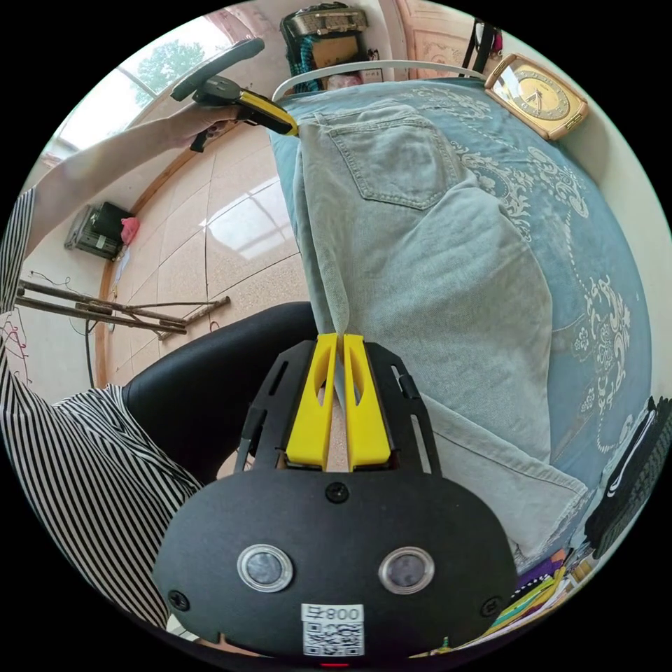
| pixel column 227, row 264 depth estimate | 1034mm |
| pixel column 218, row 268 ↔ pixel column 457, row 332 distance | 1306mm |
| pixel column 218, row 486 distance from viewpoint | 43mm |
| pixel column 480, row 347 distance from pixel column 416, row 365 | 88mm |
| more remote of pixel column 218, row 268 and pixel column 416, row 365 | pixel column 218, row 268 |
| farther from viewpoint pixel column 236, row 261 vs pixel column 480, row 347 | pixel column 236, row 261 |
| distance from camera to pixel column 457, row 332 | 215mm |
